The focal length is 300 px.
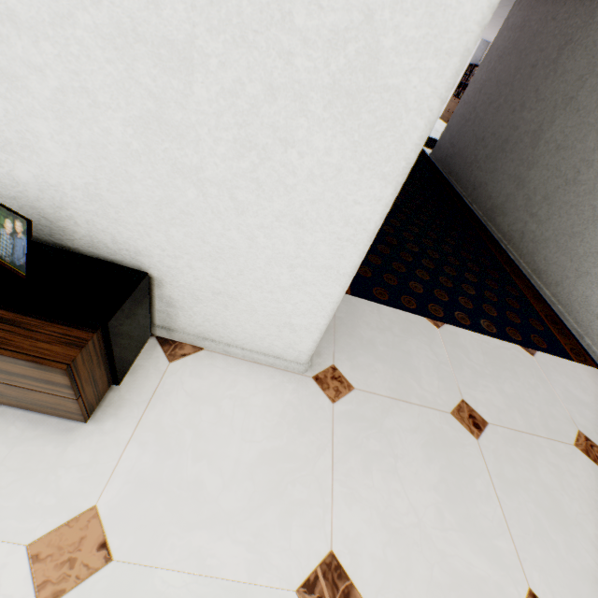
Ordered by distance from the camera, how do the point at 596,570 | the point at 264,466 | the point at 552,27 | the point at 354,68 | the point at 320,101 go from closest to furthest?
the point at 354,68, the point at 320,101, the point at 264,466, the point at 596,570, the point at 552,27

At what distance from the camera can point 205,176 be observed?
89 cm

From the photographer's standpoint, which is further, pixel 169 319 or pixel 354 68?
pixel 169 319

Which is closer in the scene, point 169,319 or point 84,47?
point 84,47

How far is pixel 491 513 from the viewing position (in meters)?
1.22

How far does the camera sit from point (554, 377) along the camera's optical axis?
202 cm

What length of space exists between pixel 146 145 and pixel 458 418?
177cm

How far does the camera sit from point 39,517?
0.84m

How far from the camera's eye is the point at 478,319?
227 centimetres

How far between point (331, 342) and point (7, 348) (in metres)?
1.29

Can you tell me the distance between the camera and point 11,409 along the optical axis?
1.01 meters

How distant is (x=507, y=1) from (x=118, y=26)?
1031cm

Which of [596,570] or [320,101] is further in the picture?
[596,570]

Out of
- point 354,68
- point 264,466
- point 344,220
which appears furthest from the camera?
point 264,466

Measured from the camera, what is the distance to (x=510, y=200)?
3.71m

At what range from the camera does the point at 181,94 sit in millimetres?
758

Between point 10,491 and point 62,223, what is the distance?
0.84 metres

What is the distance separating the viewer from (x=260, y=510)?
1003mm

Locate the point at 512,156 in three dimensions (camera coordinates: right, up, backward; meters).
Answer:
(2.79, 1.86, -3.90)

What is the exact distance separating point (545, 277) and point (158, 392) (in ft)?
11.5

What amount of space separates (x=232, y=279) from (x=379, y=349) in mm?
1002

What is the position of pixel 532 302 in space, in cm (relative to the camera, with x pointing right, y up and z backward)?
(214, -3, -275)

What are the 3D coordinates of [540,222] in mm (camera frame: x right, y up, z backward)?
(2569, 810, -3180)
